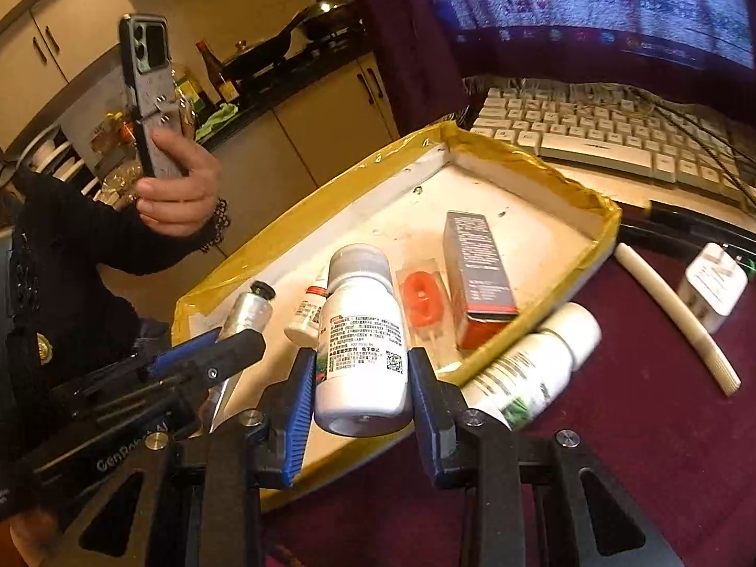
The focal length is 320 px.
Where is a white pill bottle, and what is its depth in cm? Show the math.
Pixel: (362, 333)
Edge pixels: (318, 342), (405, 338)
Span in pixels = sqrt((405 - 318)^2 + (342 - 338)^2) = 87 px
Real span ≈ 3.1 cm
Distance from the camera = focal length * real span / span in pixels = 320 * 3.1 / 87 = 11.4 cm
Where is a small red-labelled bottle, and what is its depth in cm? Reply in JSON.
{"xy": [307, 314], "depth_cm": 19.5}
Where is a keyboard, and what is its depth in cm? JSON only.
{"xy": [612, 139], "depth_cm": 19.8}
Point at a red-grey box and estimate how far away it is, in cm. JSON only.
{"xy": [479, 275], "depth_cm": 16.1}
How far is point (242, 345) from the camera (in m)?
0.153
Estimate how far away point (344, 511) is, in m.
0.139
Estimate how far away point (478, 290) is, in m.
0.153
